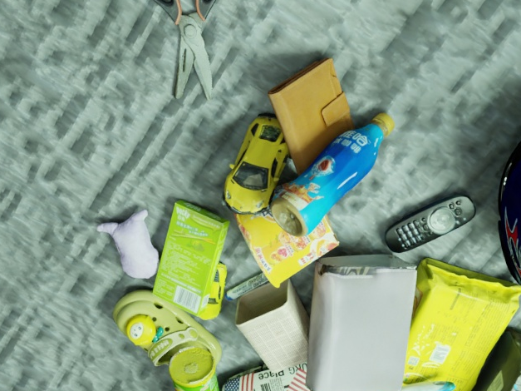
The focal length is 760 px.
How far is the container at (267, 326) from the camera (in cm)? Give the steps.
Endpoints: (271, 285), (271, 371)
Actual size ~ 13.2 cm
Size in the image = 371 - 285 = 86 px
Distance from the camera = focal length * actual size / size in the image = 760 * 13.2 / 86 = 116.7 cm
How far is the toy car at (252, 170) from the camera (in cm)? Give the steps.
Endpoints: (276, 117), (237, 213)
Actual size ~ 13.9 cm
Size in the image = sqrt((276 - 237)**2 + (213 - 117)**2) = 104 px
Distance from the camera = focal length * actual size / size in the image = 760 * 13.9 / 104 = 101.6 cm
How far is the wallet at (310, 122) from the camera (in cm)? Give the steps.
Endpoints: (330, 58), (297, 172)
Actual size ~ 15.9 cm
Size in the image = sqrt((330 - 297)**2 + (172 - 58)**2) = 119 px
Distance from the camera = focal length * actual size / size in the image = 760 * 15.9 / 119 = 101.5 cm
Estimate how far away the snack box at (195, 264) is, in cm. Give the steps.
Endpoints: (203, 208), (178, 306)
Actual size ~ 15.0 cm
Size in the image = sqrt((203 - 178)**2 + (306 - 208)**2) = 101 px
Distance from the camera = focal length * actual size / size in the image = 760 * 15.0 / 101 = 112.9 cm
